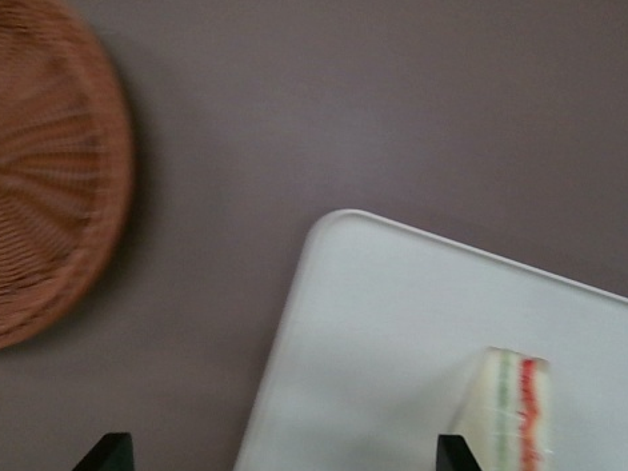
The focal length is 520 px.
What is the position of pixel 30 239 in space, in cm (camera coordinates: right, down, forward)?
(-23.0, 0.4, 42.4)

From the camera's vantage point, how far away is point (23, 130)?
0.425 metres

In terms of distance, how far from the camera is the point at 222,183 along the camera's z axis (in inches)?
16.87

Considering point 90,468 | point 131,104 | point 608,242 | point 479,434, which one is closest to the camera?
point 90,468

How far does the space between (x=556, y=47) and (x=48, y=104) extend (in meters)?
0.403

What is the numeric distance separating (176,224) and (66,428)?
0.658ft

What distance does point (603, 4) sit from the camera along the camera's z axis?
41.0 cm

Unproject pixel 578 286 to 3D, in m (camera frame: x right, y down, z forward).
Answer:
(0.212, 0.041, 0.405)

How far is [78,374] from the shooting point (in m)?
0.434

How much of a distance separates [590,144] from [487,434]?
0.787 ft

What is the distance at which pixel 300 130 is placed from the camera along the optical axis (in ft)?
1.396

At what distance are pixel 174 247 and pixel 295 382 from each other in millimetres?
150

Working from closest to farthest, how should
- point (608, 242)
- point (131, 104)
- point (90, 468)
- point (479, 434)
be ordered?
point (90, 468) → point (479, 434) → point (608, 242) → point (131, 104)

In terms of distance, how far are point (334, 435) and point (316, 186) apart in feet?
0.677

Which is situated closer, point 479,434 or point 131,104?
point 479,434

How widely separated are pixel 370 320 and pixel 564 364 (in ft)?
0.529

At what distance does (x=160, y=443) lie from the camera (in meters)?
0.429

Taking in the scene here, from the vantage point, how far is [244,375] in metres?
0.425

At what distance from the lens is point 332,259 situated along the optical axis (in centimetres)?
41.8

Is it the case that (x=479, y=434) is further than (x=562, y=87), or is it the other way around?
(x=562, y=87)

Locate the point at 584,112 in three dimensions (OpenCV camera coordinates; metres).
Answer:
(0.214, -0.096, 0.409)

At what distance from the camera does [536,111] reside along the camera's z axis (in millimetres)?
412
